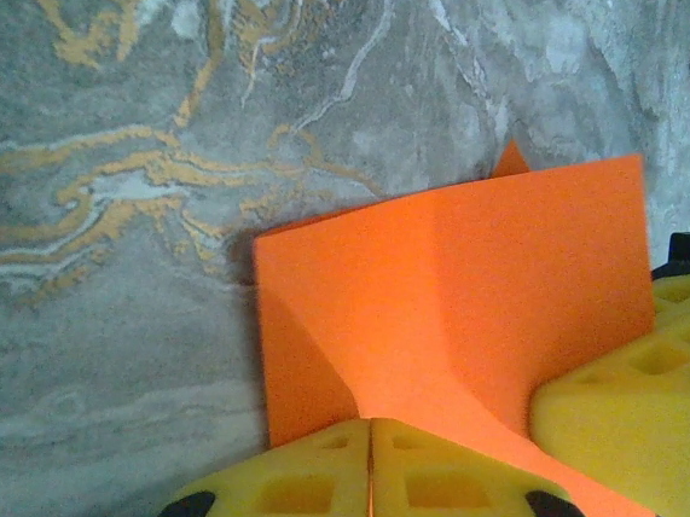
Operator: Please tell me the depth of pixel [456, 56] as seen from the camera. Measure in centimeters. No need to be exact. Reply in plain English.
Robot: Pixel [456, 56] sits 10 cm from the camera.
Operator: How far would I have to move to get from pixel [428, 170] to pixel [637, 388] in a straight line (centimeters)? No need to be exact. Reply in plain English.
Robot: Straight-line distance, pixel [428, 170] to pixel [637, 388]: 6 cm.
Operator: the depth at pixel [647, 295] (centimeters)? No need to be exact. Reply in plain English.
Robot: From the lens, pixel [647, 295] is about 11 cm away.
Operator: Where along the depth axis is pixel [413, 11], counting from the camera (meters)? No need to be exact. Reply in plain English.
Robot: The camera sees pixel [413, 11] at a depth of 0.09 m.
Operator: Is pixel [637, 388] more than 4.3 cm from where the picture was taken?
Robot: yes
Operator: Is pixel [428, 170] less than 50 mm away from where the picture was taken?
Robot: no
